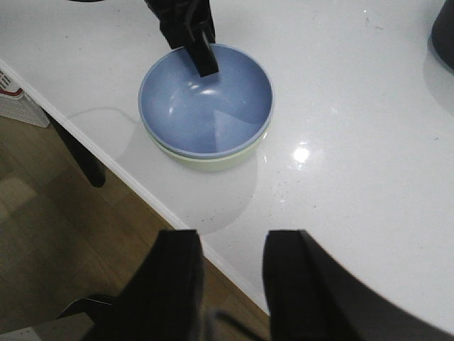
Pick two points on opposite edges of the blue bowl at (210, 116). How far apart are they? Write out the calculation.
True size: about 13.2 cm
Opposite edges: (140, 111), (271, 93)
Size in pixels = sqrt((271 - 140)^2 + (111 - 93)^2) = 132 px
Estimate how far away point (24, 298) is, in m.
1.100
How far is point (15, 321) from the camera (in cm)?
106.6
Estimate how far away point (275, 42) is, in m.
0.489
